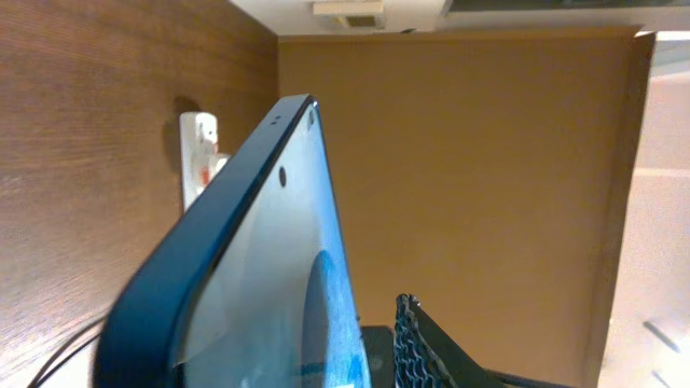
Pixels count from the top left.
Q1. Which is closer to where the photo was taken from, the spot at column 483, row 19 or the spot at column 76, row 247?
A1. The spot at column 76, row 247

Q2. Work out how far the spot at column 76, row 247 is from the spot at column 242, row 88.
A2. 42.0 cm

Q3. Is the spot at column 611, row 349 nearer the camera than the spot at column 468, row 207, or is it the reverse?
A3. The spot at column 468, row 207

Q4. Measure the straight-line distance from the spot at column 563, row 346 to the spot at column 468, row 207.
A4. 40.9 cm

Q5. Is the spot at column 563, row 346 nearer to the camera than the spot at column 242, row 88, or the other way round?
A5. The spot at column 242, row 88

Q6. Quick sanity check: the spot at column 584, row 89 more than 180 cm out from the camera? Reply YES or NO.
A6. NO

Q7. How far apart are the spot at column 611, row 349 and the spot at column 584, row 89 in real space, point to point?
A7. 256.2 cm

